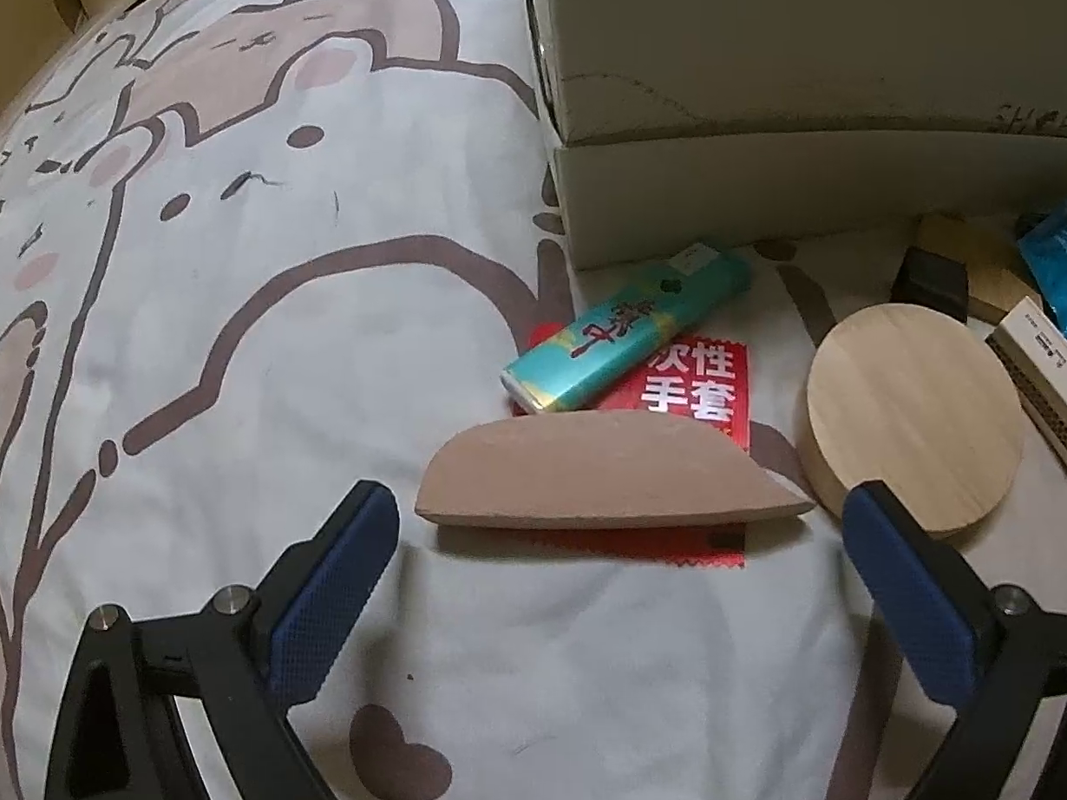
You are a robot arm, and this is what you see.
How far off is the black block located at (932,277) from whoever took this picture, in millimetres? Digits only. 137
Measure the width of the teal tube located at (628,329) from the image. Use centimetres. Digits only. 2.0
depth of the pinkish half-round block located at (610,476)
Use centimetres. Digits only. 10.7
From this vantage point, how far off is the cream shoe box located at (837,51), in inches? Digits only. 4.6
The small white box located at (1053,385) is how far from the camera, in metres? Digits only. 0.116
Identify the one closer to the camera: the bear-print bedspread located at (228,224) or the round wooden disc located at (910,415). round wooden disc
